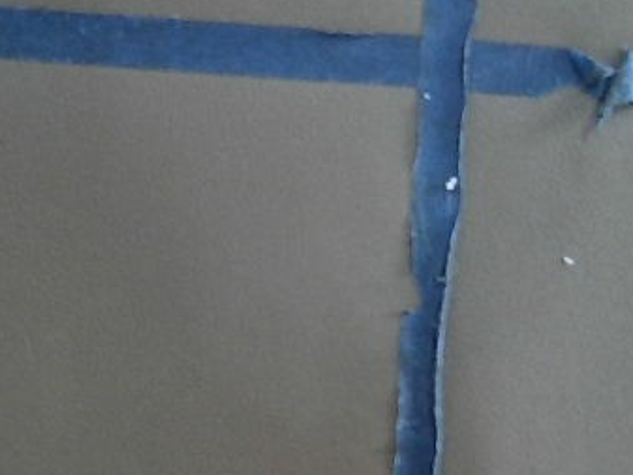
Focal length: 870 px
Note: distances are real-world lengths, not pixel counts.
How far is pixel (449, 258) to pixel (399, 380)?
Approximately 2.5 centimetres

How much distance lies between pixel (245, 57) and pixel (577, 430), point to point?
Approximately 9.6 centimetres

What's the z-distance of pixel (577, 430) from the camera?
Approximately 16.9 centimetres

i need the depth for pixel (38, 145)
Approximately 16.5 centimetres

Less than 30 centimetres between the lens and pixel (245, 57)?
Yes

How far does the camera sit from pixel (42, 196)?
Approximately 16.5 centimetres

